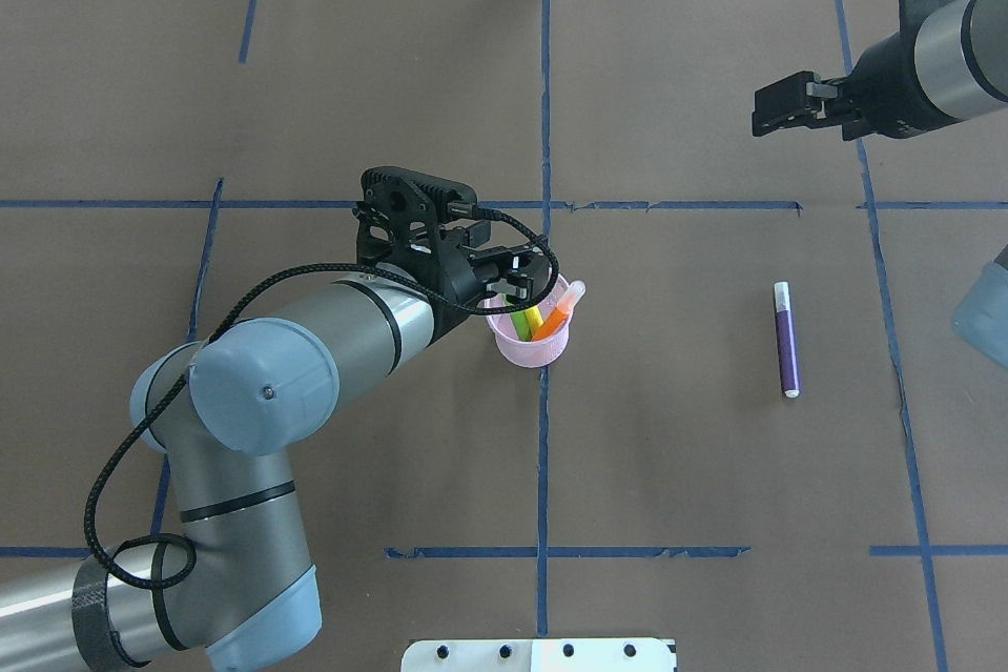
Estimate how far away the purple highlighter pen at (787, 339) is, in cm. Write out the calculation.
Edge pixels: (782, 280), (792, 398)
Actual size ≈ 13.6 cm
Apparent size = √((792 − 782)² + (398 − 280)²) = 118 px
Focal length ≈ 730 px
Depth = focal length × actual size / apparent size = 730 × 13.6 / 118 = 84.1 cm
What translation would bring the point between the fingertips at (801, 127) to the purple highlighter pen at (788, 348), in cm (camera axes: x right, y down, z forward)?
4.3, 20.9, 17.5
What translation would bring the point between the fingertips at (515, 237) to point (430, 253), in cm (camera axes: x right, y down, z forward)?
-5.0, 2.5, -17.3
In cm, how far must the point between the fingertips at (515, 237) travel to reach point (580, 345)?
18.7
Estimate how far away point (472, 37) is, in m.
0.984
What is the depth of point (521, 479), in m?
0.784
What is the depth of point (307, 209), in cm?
89.3
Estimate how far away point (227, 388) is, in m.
0.416
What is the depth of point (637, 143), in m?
0.932
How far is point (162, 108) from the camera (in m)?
0.939
